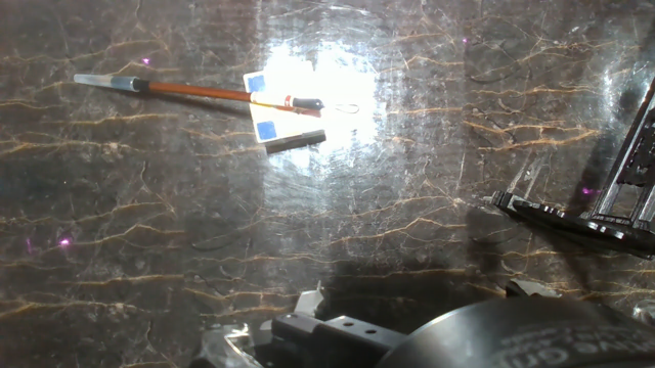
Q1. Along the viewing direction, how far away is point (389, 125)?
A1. Point (389, 125) sits about 423 mm away.

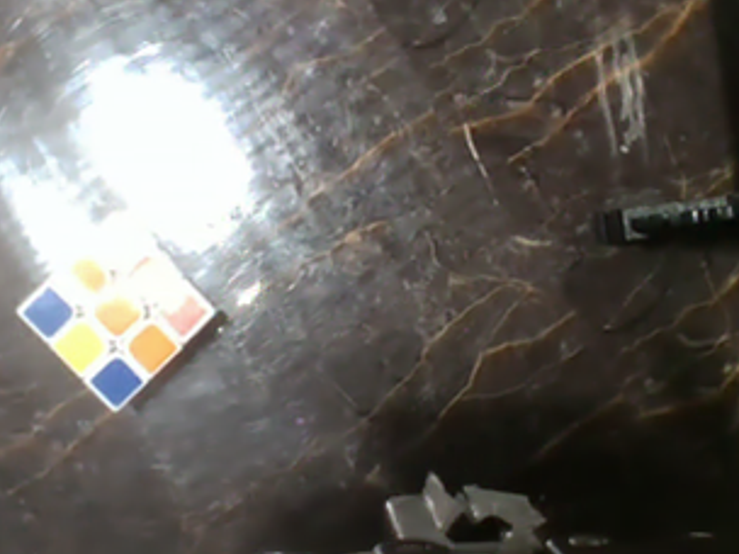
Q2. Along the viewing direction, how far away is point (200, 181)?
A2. Point (200, 181) sits about 469 mm away.

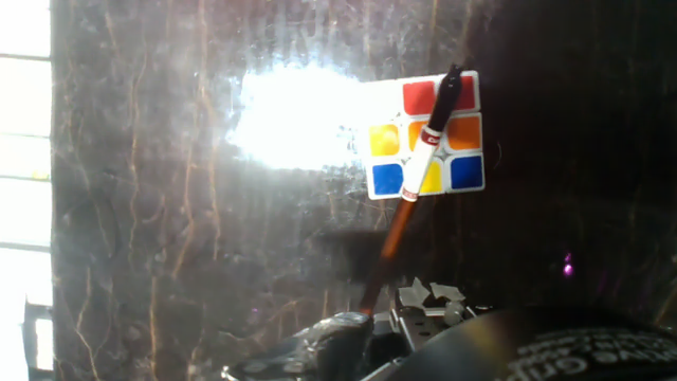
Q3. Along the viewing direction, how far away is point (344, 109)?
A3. Point (344, 109) sits about 276 mm away.

